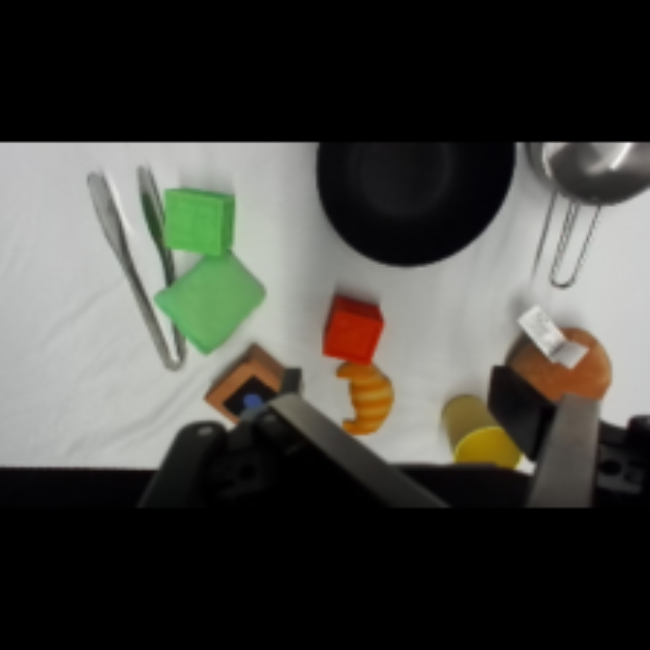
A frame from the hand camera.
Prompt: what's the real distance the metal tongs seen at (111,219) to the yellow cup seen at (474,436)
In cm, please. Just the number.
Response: 52.2

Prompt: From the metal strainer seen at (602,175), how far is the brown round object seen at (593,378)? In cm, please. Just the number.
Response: 21.8

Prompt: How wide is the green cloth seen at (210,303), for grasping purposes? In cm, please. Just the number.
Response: 9.3

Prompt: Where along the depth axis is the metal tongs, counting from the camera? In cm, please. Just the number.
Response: 38.4

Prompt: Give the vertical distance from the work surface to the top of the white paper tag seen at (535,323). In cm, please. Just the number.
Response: 9.1

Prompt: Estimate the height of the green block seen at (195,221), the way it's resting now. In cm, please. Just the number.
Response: 5.1

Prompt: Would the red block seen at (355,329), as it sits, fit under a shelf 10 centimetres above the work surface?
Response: yes

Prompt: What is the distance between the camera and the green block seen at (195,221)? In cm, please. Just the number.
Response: 34.7

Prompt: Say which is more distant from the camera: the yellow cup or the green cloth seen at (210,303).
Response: yellow cup

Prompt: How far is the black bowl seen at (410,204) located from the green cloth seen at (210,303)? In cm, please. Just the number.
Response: 24.4

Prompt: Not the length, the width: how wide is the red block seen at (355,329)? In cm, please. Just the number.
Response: 5.9

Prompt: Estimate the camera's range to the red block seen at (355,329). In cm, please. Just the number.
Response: 39.0

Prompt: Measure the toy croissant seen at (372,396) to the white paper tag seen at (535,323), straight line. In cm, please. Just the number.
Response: 20.4

